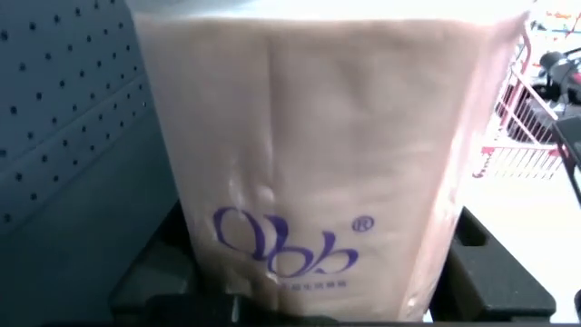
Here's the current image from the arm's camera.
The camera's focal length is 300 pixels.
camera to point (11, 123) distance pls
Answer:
That's 0.248 meters.
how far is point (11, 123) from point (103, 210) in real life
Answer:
Just about 0.106 meters.
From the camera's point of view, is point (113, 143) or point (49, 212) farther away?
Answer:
Point (113, 143), it's more distant.
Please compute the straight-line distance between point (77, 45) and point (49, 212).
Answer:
Looks like 0.169 meters.
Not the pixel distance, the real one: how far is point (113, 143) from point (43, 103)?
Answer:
Close to 0.091 meters.
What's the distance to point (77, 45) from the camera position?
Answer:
It's roughly 0.297 meters from the lens.
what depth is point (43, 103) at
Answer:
Maybe 0.271 meters.
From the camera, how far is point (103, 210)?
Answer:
Depth: 0.295 meters.
